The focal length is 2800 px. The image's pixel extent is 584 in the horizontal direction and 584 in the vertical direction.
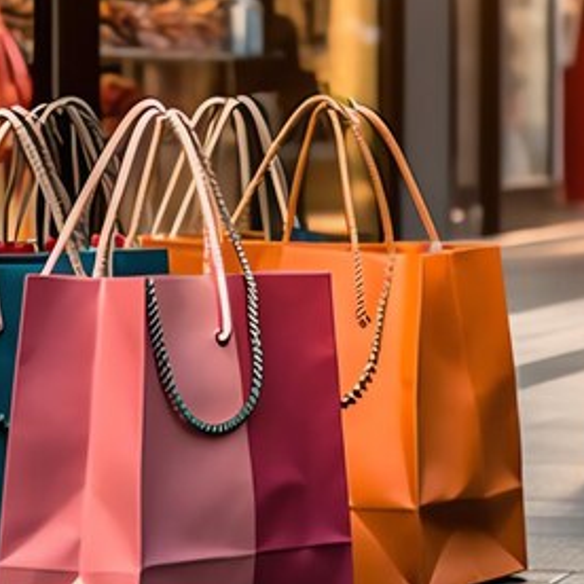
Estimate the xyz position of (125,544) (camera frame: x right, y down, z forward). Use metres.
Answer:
(-0.24, 0.37, 4.14)

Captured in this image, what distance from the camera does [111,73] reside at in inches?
379

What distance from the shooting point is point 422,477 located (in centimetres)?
475

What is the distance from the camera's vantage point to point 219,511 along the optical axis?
13.8 ft

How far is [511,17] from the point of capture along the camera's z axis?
15584mm

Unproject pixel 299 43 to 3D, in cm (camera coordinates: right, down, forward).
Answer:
(3, -103, 1162)

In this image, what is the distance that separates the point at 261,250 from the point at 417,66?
781 centimetres

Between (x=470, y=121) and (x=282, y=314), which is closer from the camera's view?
(x=282, y=314)

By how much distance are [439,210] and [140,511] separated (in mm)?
8792

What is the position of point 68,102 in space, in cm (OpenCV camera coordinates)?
(-40, -34, 502)

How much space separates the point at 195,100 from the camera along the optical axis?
10731 mm

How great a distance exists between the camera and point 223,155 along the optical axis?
10.8 m

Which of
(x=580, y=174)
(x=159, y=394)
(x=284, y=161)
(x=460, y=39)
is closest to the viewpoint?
(x=159, y=394)

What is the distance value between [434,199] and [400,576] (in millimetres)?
7958

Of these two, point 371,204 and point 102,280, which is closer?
point 102,280

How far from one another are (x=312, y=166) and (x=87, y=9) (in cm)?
271

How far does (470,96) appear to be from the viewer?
573 inches

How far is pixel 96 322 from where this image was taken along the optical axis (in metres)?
4.18

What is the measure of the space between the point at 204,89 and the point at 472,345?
19.7 feet

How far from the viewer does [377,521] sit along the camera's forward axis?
480 cm

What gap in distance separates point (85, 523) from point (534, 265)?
1063 cm

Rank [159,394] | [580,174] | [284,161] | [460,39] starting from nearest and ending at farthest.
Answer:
[159,394] < [284,161] < [460,39] < [580,174]

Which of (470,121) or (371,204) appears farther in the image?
(470,121)
